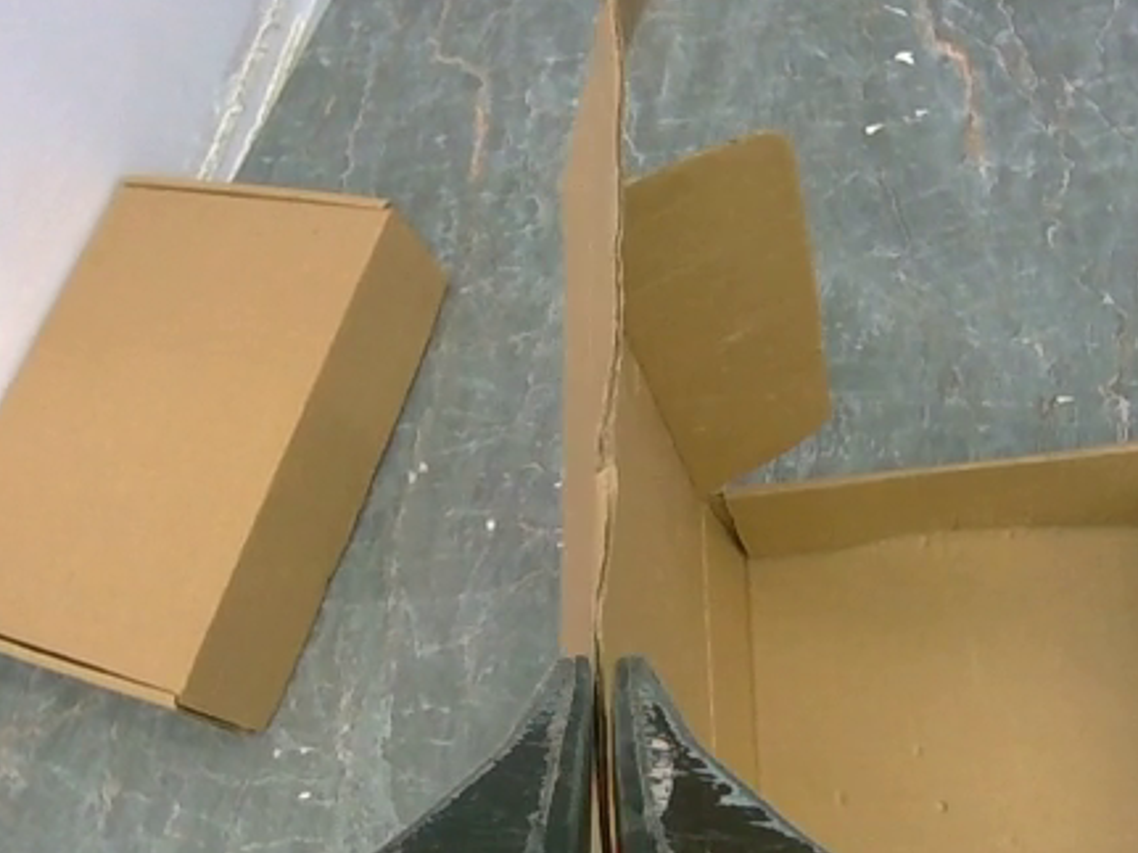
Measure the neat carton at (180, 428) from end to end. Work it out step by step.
Real size ≈ 26.0 cm
Edges: (78, 676), (279, 190)
Size in the image = √((279 - 78)² + (676 - 190)²) = 526 px
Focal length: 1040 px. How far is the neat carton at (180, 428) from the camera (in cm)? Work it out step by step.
Distance from the camera = focal length · real size / size in the image = 1040 · 26.0 / 526 = 51.4 cm
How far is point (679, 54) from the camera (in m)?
0.57
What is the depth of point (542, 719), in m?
0.12
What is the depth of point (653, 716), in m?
0.12
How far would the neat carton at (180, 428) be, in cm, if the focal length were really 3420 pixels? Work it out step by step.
Distance from the camera = focal length · real size / size in the image = 3420 · 26.0 / 526 = 169.0 cm
